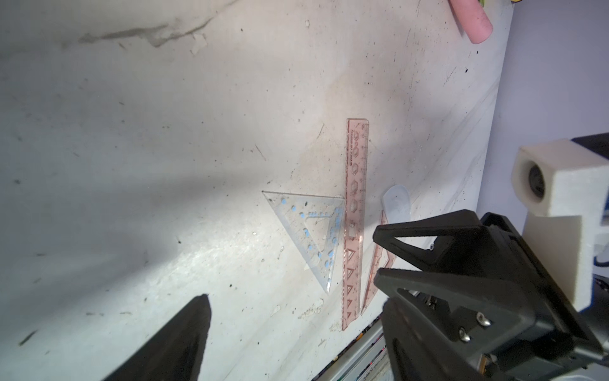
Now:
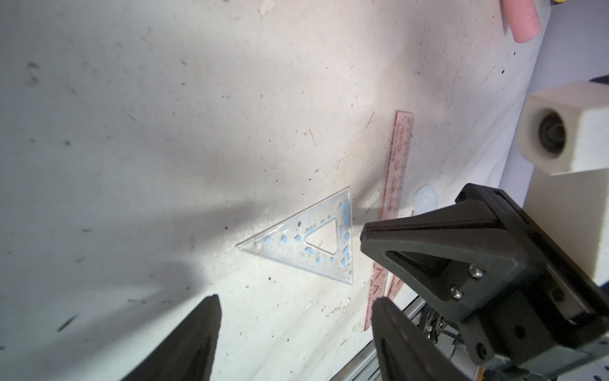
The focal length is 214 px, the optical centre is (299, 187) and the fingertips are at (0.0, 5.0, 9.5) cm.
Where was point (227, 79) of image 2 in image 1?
[166, 112]
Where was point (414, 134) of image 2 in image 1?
[372, 139]
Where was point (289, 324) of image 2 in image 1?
[257, 327]
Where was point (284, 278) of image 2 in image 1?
[246, 284]
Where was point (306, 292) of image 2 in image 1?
[272, 296]
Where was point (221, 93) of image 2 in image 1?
[161, 124]
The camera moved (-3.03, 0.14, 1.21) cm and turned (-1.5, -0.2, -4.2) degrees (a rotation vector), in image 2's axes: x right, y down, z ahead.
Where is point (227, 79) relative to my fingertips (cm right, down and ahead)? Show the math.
Same point in image 1: (166, 112)
Lens distortion: small
With the camera's turn undone = (166, 112) rotated by (1.5, 0.2, 4.2) degrees = (172, 96)
Disparity in x = 172 − 227 = -55 px
Pixels from centre = 172 − 299 = -127 px
Depth = (focal length × move right − pixels from centre × move ahead) / disparity = (214 × (-3.03) − (-127) × 1.21) / (-55) = (-648.42 − (-153.67)) / (-55) = -494.75 / (-55) = 9.0 cm
Right of the camera ≈ -3.0 cm
Down from the camera ≈ -4.3 cm
Offset = (right, down, depth) − fingertips = (-3.0, -4.3, 9.0) − (0.0, 5.0, 9.5) = (-3.0, -9.3, -0.5) cm
Would closing now pinch that exact spot? no
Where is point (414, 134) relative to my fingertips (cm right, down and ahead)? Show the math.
Same point in image 1: (372, 139)
Lens distortion: small
With the camera's turn undone = (372, 139) rotated by (1.5, 0.2, 4.2) degrees = (377, 139)
Disparity in x = 377 − 414 = -37 px
Pixels from centre = 377 − 299 = 78 px
Depth = (focal length × move right − pixels from centre × move ahead) / disparity = (214 × (-3.03) − 78 × 1.21) / (-37) = (-648.42 − 94.38) / (-37) = -742.8 / (-37) = 20.1 cm
Right of the camera ≈ 10.8 cm
Down from the camera ≈ -4.7 cm
Offset = (right, down, depth) − fingertips = (10.8, -4.7, 20.1) − (0.0, 5.0, 9.5) = (10.8, -9.7, 10.6) cm
Would closing now pinch that exact spot? no
